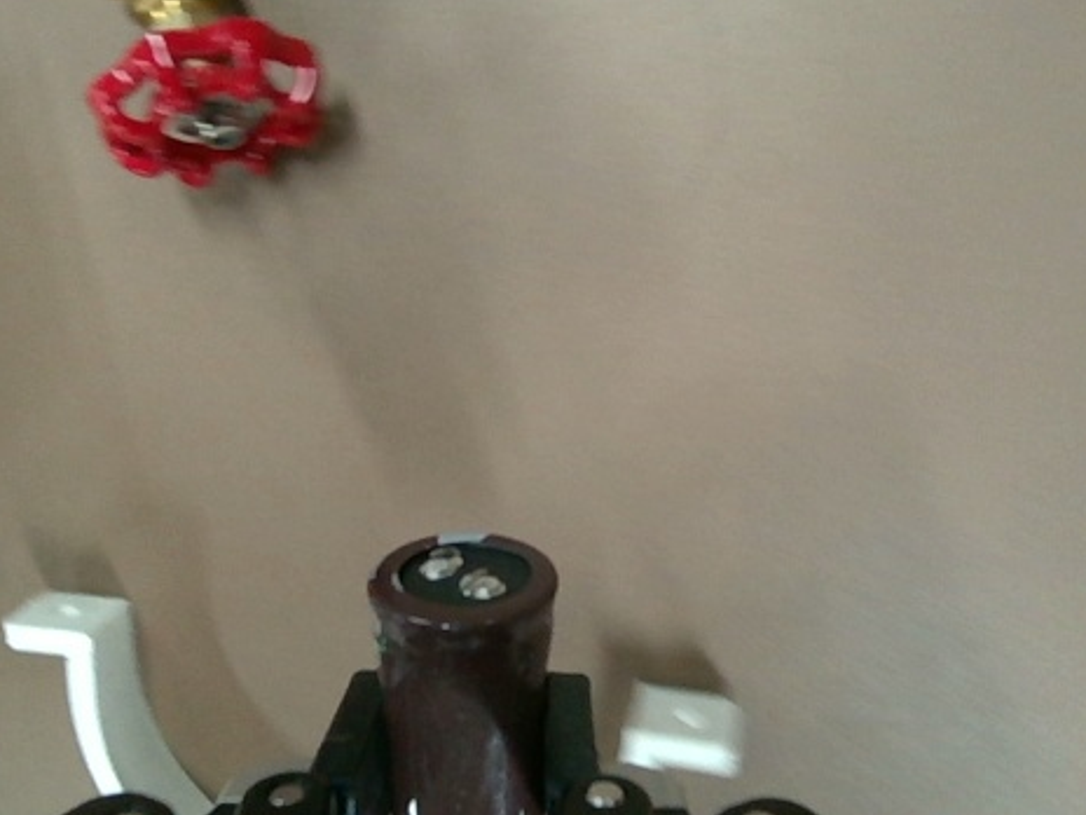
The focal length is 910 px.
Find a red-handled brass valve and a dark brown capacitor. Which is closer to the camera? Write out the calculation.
Red-handled brass valve: at (214, 90), depth ~ 18.9 cm
Dark brown capacitor: at (462, 603), depth ~ 13.8 cm
Depths: 13.8 < 18.9
Closer to the camera: dark brown capacitor
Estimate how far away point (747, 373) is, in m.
0.22
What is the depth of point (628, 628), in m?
0.24
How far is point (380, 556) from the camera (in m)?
0.25
